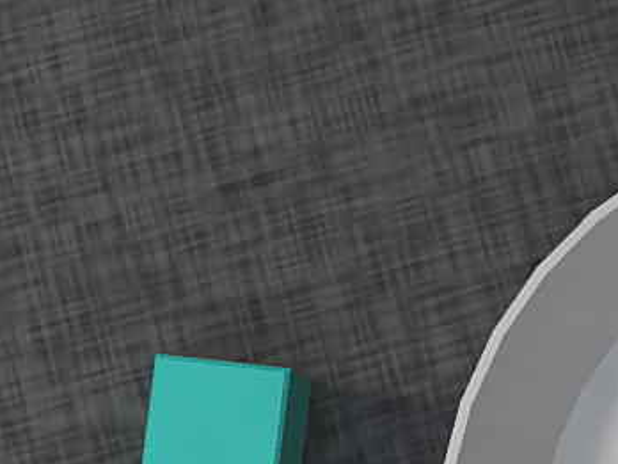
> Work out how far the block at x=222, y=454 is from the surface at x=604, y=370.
4.5 in
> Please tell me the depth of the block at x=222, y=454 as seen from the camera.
25.1 in
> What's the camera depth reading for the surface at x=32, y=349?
27.6 in
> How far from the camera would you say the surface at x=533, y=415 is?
26.1 in
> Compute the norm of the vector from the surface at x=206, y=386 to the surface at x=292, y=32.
4.7 in
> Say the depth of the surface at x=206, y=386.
25.2 in
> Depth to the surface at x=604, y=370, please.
26.7 in
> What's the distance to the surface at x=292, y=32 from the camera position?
27.8 in
